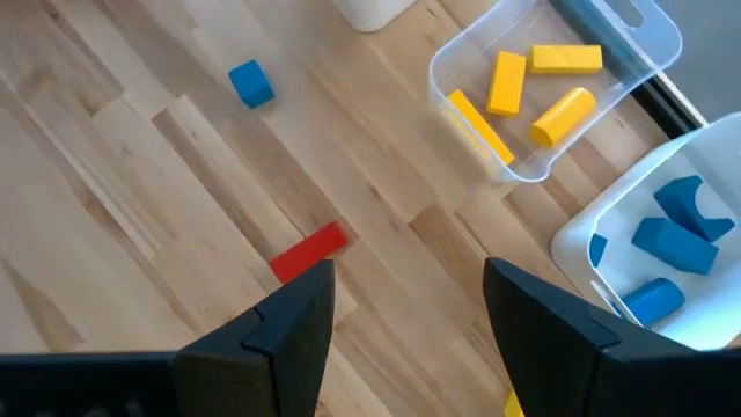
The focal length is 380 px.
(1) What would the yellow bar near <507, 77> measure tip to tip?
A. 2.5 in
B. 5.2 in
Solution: A
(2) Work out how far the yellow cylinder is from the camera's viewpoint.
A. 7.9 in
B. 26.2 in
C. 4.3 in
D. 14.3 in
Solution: D
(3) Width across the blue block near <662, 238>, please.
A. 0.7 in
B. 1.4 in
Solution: B
